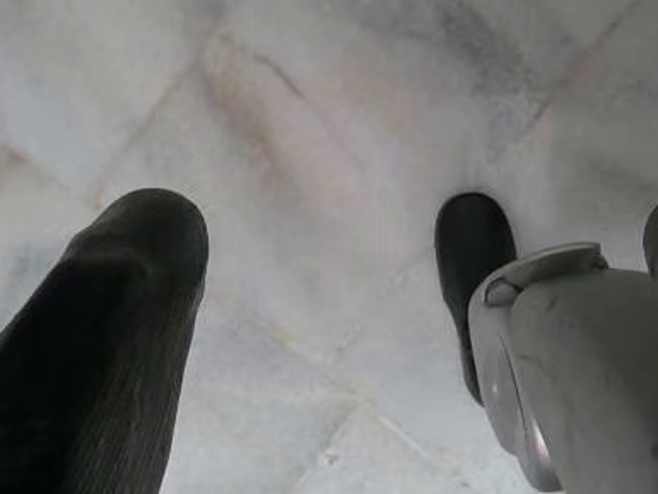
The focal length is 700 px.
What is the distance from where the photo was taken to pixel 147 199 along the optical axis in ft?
0.323

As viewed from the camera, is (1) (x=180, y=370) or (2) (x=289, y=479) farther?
(2) (x=289, y=479)

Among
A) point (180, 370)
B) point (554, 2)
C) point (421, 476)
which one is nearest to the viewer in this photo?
point (180, 370)

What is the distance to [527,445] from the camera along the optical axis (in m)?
0.257

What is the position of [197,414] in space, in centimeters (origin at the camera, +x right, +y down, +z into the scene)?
(-11.8, 14.9, 65.2)

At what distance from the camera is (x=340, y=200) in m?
0.614

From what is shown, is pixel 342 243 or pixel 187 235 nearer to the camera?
pixel 187 235

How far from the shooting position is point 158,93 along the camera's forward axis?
2.045 feet

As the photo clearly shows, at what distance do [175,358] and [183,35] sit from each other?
1.889ft

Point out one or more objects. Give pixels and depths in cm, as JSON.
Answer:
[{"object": "pale marble floor", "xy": [340, 33], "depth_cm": 59.8}]

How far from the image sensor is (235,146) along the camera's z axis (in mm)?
620

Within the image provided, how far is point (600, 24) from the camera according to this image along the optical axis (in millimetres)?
573

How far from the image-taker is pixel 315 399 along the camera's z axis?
0.638 m

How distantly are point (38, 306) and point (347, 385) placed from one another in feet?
1.882

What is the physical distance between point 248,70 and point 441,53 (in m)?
0.171

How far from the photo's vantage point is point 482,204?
58.9cm

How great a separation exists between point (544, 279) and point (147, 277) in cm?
24.3

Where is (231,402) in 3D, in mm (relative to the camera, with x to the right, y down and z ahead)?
(-87, 138, 647)
